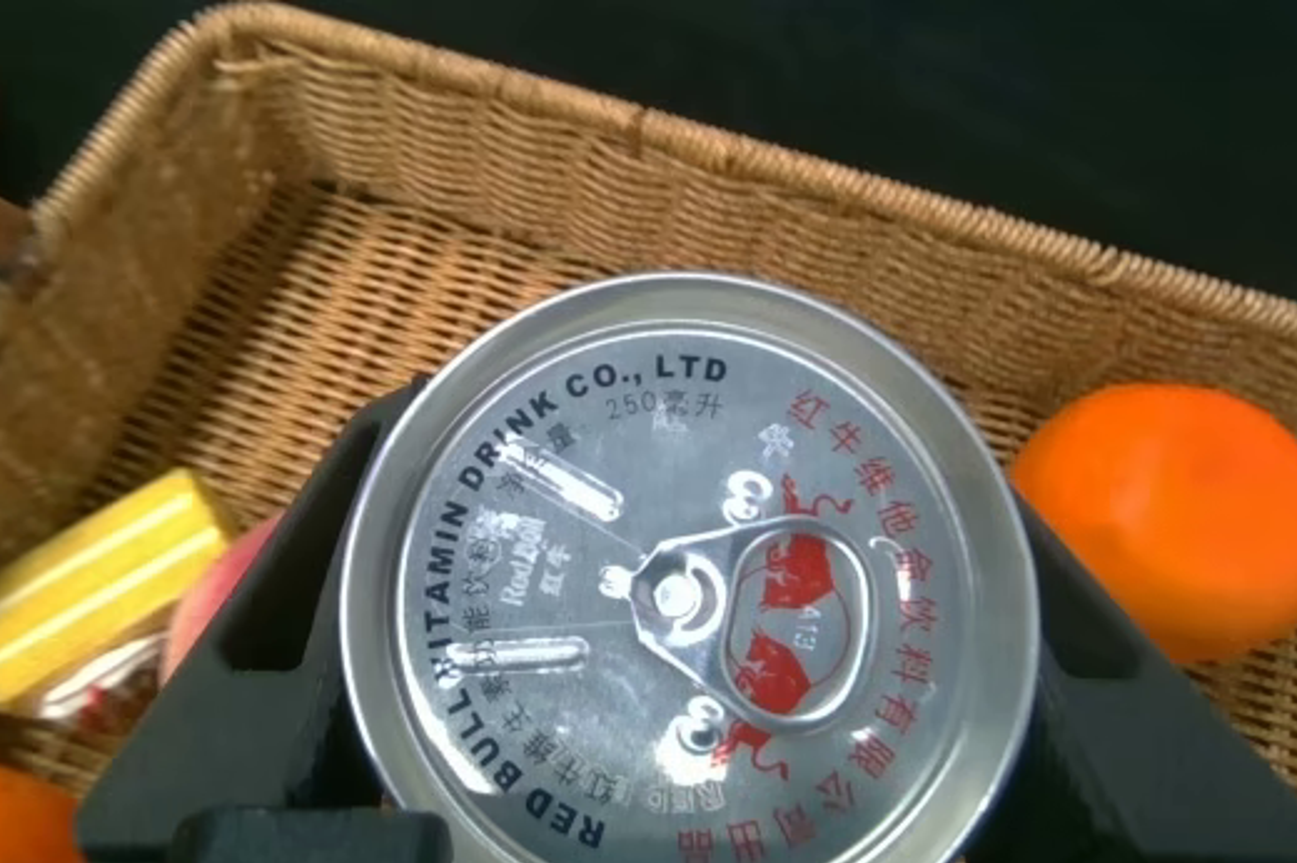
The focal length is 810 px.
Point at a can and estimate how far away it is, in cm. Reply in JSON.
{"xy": [687, 597], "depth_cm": 8.5}
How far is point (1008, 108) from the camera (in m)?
0.312
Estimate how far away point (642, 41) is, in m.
0.313
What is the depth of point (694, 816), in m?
0.079
